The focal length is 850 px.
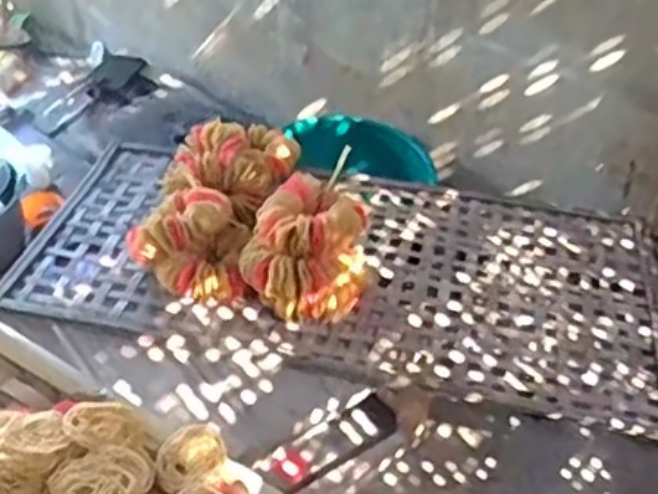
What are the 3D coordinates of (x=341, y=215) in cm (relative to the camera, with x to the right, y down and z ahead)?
(2.1, -5.4, 145.8)

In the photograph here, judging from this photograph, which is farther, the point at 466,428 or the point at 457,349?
the point at 466,428

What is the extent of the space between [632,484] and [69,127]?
175.2cm

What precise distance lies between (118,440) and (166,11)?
7.013ft

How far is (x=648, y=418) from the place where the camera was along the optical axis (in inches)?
54.63

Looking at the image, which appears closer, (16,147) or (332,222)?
(332,222)

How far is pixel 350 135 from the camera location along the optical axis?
2.252 meters

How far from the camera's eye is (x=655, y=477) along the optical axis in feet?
5.416

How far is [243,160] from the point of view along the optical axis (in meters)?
1.762

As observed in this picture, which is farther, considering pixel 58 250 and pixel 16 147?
pixel 16 147

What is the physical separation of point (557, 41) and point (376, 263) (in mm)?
644

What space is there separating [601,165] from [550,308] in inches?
20.58

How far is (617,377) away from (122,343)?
86.2 cm

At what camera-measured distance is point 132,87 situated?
2567mm

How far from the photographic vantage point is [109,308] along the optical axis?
61.79 inches

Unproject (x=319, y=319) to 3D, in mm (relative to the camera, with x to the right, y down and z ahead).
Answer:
(-17, 131, 1533)

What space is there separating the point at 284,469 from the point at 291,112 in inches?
49.22

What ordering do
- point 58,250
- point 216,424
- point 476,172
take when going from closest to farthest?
1. point 216,424
2. point 58,250
3. point 476,172

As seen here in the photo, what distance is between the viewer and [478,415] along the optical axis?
177.4cm

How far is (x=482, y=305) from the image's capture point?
5.213 feet

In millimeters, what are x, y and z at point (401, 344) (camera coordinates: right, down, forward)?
(129, 173, 1511)

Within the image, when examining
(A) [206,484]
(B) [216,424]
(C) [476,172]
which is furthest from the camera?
(C) [476,172]

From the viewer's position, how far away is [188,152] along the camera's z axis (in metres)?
1.795
